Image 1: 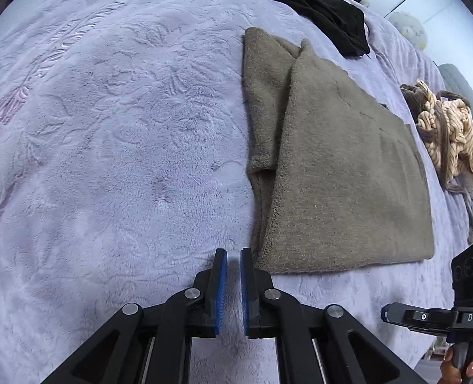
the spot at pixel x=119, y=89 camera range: 0.121 meters
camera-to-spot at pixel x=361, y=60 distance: 0.367 meters
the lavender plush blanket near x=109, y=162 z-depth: 0.109 meters
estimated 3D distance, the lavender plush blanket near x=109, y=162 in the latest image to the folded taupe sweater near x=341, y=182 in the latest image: 0.187 meters
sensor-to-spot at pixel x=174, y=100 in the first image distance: 0.136 meters
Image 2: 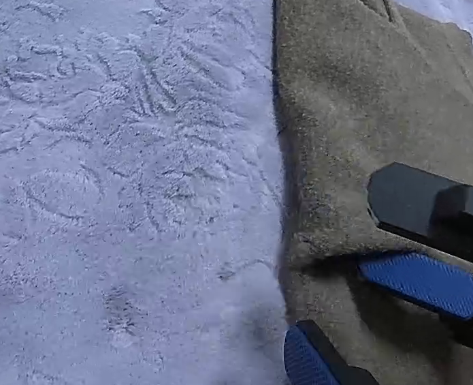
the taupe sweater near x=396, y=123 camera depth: 0.193 meters
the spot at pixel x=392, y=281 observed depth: 0.160 meters
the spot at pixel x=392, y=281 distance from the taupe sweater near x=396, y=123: 0.076 meters
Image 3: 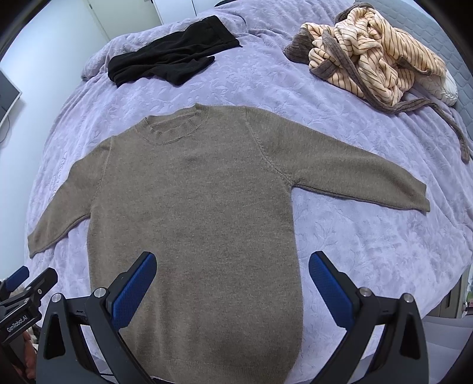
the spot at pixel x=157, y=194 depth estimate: 0.298 meters
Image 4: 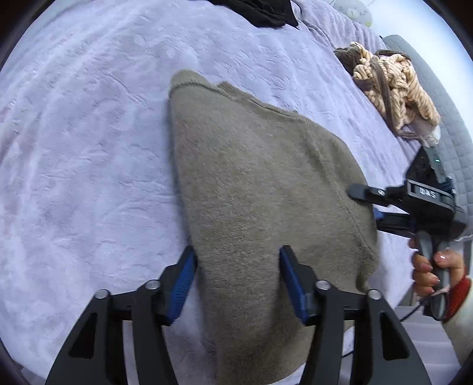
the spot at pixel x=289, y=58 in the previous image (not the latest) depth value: 0.406 meters
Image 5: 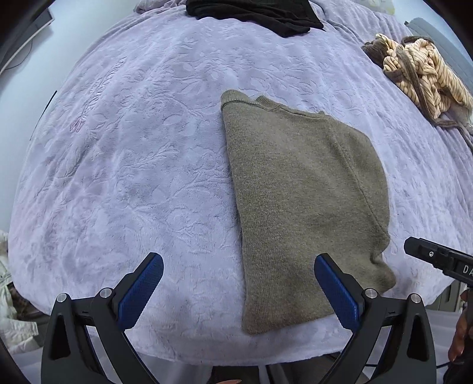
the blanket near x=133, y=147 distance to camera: 0.221 meters
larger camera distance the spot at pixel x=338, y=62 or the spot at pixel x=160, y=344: the spot at pixel x=338, y=62
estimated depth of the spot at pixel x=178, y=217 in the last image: 0.200 meters
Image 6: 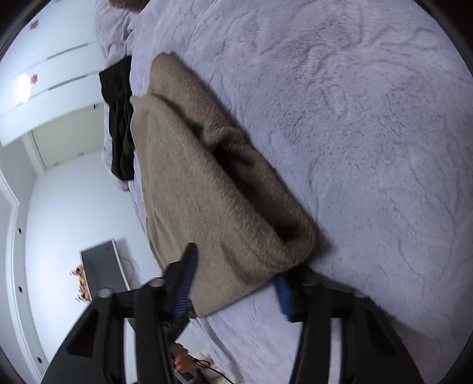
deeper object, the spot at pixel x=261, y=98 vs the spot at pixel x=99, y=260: the spot at pixel x=99, y=260
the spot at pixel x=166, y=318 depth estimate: 0.062 meters
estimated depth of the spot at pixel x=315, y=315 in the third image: 0.209 meters
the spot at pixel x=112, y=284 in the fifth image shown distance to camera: 0.173 meters
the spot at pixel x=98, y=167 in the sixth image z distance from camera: 2.023 meters
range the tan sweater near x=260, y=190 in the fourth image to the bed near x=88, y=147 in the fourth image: 0.162 meters
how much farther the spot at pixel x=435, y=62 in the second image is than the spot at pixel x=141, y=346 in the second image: 0.116 meters
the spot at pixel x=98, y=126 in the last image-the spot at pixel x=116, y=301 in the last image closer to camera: the spot at pixel x=116, y=301 in the last image
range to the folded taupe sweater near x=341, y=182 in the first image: 0.168 meters
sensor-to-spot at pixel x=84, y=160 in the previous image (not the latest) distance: 0.211 meters
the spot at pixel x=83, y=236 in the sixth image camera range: 1.399 meters
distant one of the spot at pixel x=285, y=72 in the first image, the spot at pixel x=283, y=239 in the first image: the spot at pixel x=285, y=72 in the first image
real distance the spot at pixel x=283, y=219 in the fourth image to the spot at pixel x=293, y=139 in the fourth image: 0.099 meters
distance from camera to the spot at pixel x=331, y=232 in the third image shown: 0.251 meters
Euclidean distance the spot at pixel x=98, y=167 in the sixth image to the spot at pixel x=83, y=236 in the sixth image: 1.092 meters
